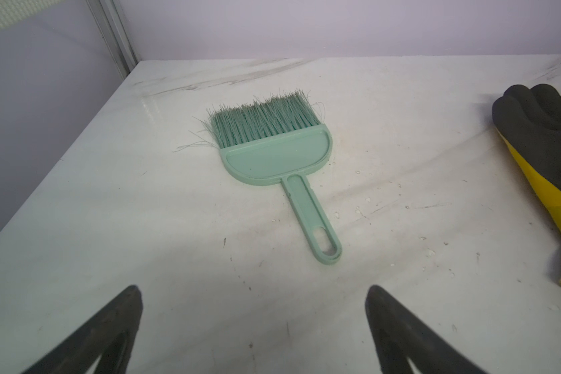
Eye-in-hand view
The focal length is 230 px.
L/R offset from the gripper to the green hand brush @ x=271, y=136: Right 16 mm
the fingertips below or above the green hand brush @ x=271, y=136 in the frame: Below
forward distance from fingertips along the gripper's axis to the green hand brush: 168 mm
